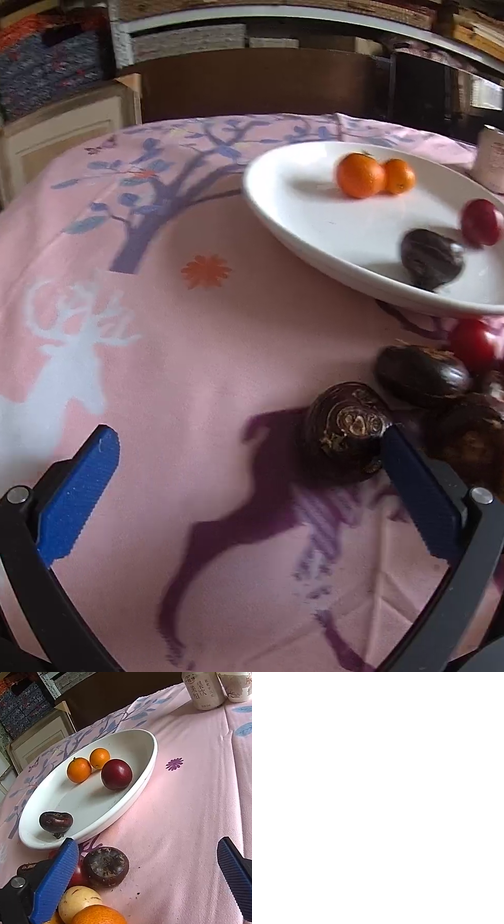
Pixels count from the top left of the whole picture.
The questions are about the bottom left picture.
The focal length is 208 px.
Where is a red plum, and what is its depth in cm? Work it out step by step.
Pixel: (115, 774)
Edges: (100, 774), (132, 774)
Apparent size = 132 - 100 = 32 px
Physical size: about 4.2 cm
Depth = focal length * physical size / apparent size = 208 * 4.2 / 32 = 27.3 cm
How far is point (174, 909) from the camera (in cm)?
13.9
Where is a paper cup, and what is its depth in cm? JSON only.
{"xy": [234, 677], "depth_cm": 29.1}
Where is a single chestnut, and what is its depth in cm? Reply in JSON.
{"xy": [56, 821], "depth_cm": 24.5}
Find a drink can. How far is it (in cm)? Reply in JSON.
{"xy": [199, 685], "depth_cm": 33.0}
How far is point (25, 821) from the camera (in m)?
0.30
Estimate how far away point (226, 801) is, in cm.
19.3
